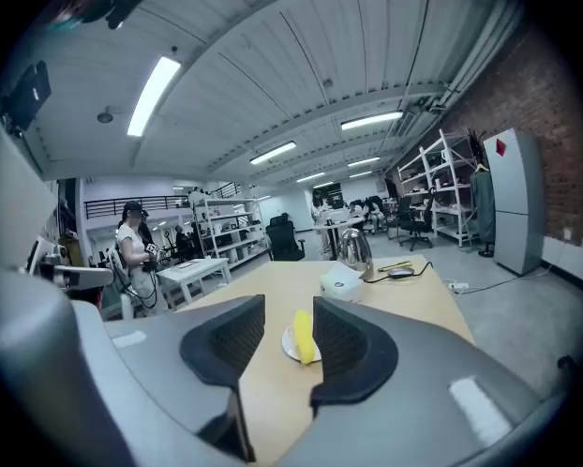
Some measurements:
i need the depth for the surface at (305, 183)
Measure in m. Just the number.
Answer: 4.93
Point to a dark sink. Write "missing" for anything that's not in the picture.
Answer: missing
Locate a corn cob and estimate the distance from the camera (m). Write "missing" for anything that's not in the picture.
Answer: (301, 337), 0.29m
